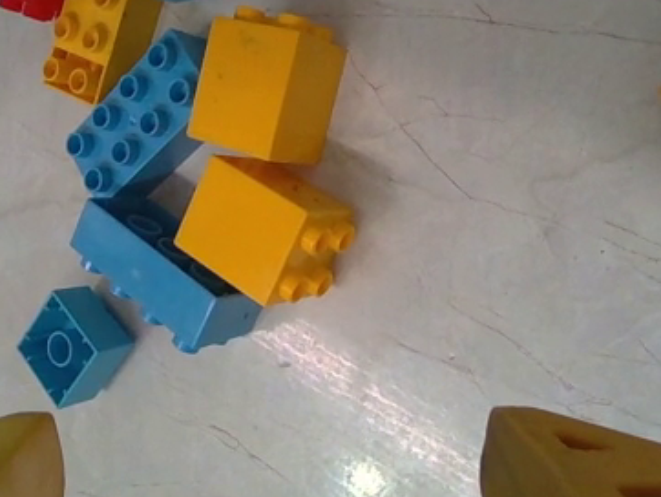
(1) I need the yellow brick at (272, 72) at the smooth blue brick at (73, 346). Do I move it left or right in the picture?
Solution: Left.
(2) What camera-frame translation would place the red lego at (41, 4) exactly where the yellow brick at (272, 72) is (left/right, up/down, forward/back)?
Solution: 3.4 inches right / 1.4 inches down / 2.4 inches back.
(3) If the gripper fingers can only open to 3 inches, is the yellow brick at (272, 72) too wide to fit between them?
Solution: No.
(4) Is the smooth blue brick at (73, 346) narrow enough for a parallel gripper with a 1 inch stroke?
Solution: No.
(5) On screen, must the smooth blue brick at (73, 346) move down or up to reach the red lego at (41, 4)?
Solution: Up.
